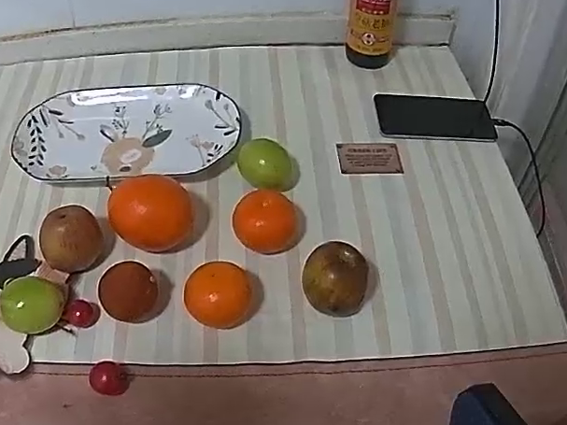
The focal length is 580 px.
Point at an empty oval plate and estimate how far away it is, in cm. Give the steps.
Pixel: (125, 132)
Edge pixels: (10, 140), (247, 128)
Apparent size = √((247 - 10)² + (140 - 128)²) = 237 px
Real size ≈ 29.1 cm
Distance from the camera = focal length · real size / apparent size = 580 · 29.1 / 237 = 71.2 cm
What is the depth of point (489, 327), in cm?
51.6
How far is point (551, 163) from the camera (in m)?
0.71
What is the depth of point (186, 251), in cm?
59.5
